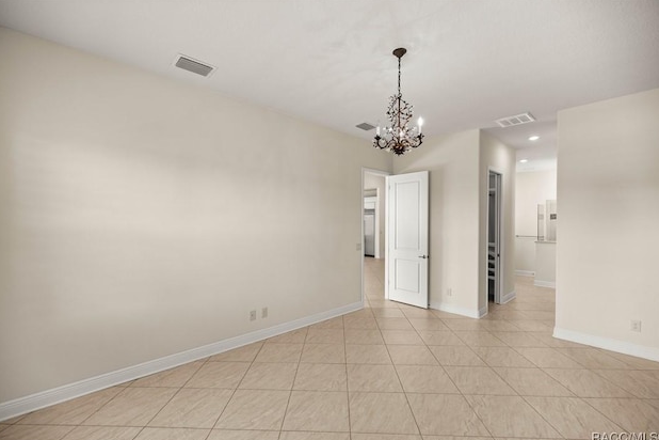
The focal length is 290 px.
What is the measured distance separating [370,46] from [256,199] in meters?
2.05

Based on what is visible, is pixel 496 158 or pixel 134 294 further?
pixel 496 158

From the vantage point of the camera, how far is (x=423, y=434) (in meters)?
1.98

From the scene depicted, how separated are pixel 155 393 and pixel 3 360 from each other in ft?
3.46

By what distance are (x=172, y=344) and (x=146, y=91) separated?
2.47m

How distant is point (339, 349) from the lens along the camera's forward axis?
3314mm

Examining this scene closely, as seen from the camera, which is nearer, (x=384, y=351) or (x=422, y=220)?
(x=384, y=351)

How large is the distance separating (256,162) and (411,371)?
2837 millimetres

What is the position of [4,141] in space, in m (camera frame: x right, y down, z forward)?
(-2.36, -0.57, 2.11)

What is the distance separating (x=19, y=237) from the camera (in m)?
2.16

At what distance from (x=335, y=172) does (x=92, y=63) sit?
2934 mm

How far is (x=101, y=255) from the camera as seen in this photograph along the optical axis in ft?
8.17

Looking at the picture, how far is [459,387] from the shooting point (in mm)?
2547

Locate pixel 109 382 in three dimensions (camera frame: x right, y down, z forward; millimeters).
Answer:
(-1928, 1424, 2521)

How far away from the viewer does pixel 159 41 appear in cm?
230

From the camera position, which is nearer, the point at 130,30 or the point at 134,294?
the point at 130,30

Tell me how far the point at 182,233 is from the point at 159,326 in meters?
0.92

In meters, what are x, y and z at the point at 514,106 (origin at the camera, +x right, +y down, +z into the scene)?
(2.21, -1.36, 3.48)

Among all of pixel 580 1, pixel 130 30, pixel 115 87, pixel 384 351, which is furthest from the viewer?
pixel 384 351

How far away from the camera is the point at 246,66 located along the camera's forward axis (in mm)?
2674

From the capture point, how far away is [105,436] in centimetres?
197

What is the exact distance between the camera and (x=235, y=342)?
3.33 meters

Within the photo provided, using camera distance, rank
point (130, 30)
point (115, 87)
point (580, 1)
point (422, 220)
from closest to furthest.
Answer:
point (580, 1)
point (130, 30)
point (115, 87)
point (422, 220)
